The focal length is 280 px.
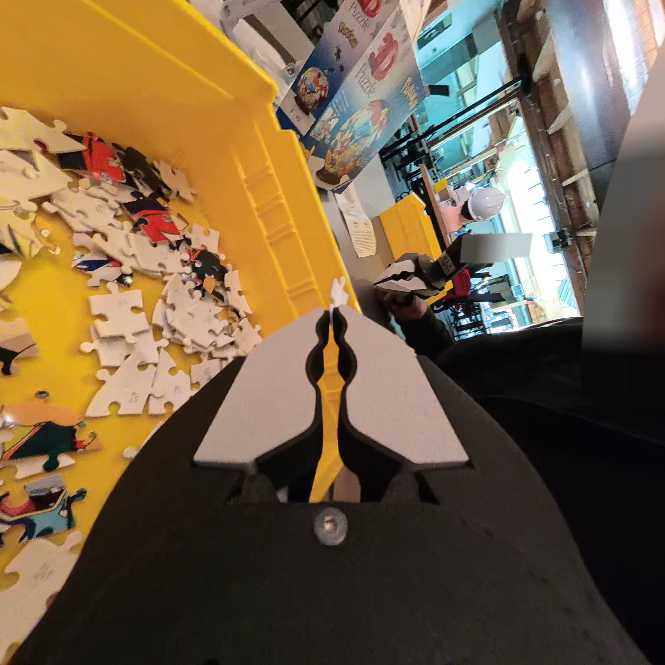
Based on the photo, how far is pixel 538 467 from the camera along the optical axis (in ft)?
0.853

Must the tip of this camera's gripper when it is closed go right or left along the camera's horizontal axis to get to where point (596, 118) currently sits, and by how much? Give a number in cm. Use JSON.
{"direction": "right", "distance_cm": 301.6}

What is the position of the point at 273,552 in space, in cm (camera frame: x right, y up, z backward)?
(-1.0, -3.6, -4.6)

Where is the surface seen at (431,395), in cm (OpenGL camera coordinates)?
(2.8, -1.8, -8.0)

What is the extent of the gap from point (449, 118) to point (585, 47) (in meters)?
1.505

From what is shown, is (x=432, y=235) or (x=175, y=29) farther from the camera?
(x=432, y=235)

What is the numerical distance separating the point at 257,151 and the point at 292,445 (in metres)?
0.224

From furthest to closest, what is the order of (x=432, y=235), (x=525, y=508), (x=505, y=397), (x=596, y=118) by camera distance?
(x=596, y=118) → (x=432, y=235) → (x=505, y=397) → (x=525, y=508)

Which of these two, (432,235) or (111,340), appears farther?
(432,235)

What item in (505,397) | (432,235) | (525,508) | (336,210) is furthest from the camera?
(432,235)

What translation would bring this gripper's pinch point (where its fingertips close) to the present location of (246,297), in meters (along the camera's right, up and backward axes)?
(-0.075, 0.020, -0.098)

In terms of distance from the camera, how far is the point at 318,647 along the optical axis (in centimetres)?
3.7

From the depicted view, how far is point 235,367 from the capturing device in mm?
89

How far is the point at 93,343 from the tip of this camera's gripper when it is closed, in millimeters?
127

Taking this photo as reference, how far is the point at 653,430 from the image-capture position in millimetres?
226

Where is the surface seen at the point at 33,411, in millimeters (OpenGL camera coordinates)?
(-130, -34, -121)

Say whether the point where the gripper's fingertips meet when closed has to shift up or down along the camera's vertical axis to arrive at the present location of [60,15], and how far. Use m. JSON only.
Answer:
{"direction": "up", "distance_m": 0.126}

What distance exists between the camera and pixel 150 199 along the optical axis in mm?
190

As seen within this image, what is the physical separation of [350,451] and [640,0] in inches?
191.86

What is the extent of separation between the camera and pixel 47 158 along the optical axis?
0.507 ft

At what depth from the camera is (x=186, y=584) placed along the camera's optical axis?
42 mm

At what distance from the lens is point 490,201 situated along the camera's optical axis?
5.824ft

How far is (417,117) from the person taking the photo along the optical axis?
4.470m

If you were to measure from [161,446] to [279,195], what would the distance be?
196 millimetres

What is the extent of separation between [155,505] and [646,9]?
16.021ft

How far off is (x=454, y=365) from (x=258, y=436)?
1.268 ft

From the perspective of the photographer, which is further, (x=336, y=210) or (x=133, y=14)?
(x=336, y=210)
